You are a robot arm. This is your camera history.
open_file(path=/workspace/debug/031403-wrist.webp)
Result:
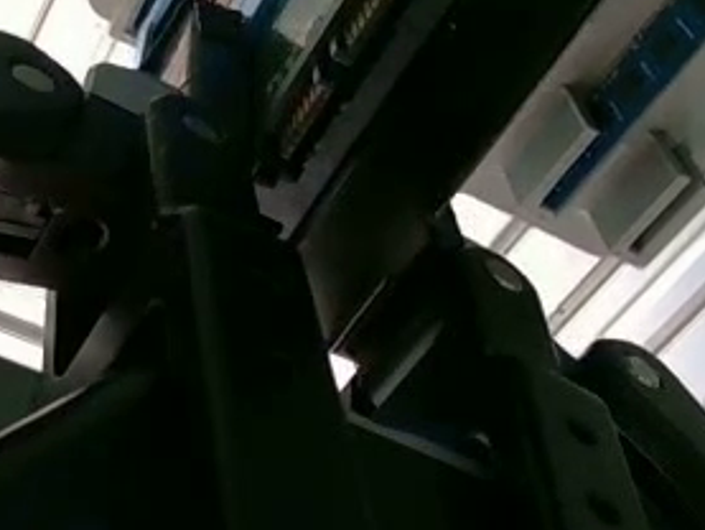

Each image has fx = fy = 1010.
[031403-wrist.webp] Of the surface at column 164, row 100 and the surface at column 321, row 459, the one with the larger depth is the surface at column 164, row 100.
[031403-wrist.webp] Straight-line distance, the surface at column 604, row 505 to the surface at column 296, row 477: 0.031 m.
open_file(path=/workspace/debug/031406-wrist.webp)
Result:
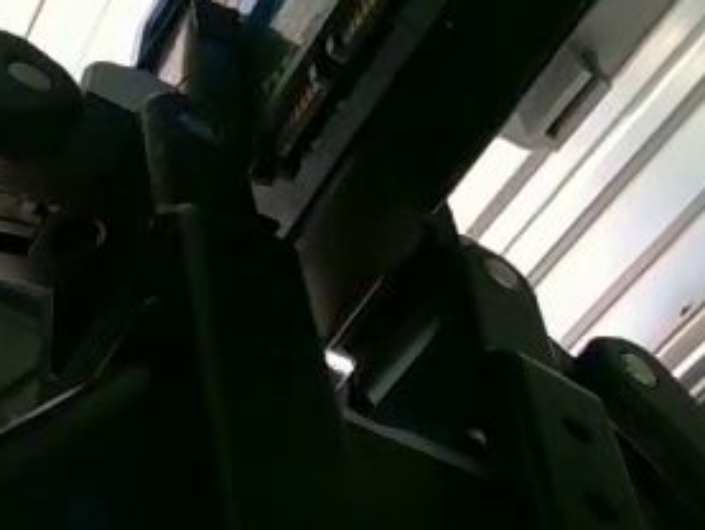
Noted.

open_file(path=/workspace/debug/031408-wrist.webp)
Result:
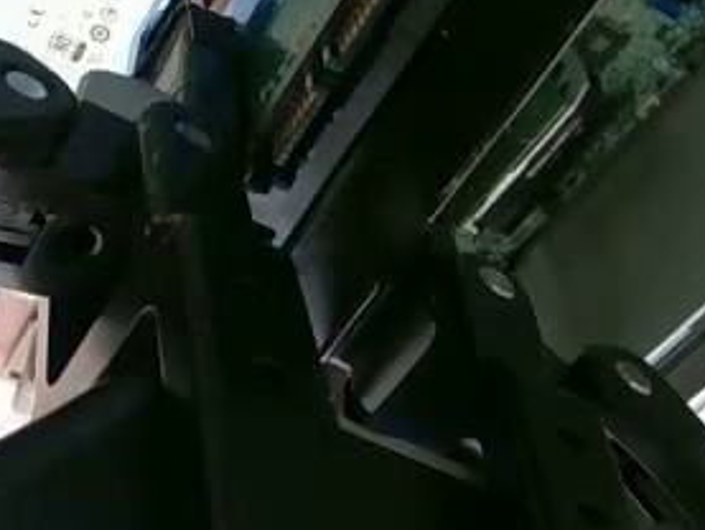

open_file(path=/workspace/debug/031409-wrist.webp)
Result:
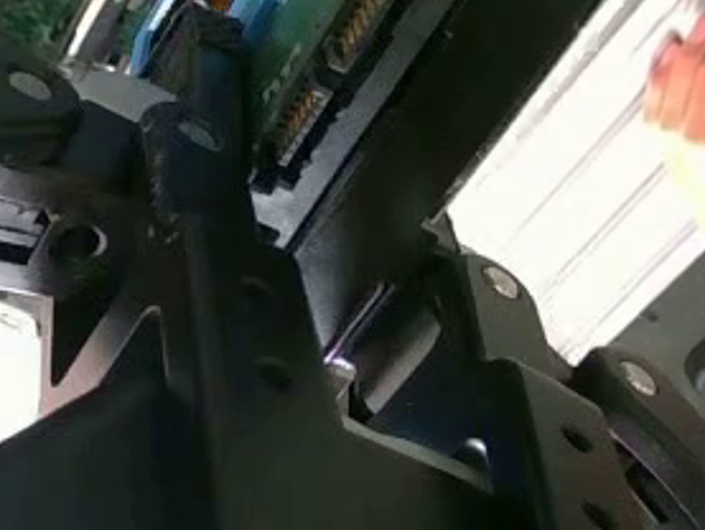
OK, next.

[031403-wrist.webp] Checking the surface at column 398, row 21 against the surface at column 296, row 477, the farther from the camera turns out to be the surface at column 398, row 21.
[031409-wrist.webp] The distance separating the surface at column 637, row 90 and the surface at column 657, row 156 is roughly 0.044 m.
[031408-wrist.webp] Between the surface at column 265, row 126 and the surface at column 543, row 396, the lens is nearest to the surface at column 543, row 396.
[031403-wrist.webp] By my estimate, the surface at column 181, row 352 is 0.085 m from the camera.
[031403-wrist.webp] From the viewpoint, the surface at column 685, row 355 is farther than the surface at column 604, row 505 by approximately 0.323 m.
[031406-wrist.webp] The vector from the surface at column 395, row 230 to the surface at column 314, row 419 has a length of 0.050 m.
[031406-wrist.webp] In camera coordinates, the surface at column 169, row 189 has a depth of 0.101 m.
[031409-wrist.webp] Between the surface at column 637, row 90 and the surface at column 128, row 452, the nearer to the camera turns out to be the surface at column 128, row 452.
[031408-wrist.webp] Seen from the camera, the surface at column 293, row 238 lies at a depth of 0.127 m.
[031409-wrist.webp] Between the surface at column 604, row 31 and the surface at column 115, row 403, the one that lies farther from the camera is the surface at column 604, row 31.
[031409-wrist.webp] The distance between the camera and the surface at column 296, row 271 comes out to 0.098 m.
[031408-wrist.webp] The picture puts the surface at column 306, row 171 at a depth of 0.124 m.
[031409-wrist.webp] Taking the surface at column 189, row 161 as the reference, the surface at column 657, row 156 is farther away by 0.448 m.
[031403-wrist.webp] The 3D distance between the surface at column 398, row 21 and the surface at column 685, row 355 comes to 0.335 m.
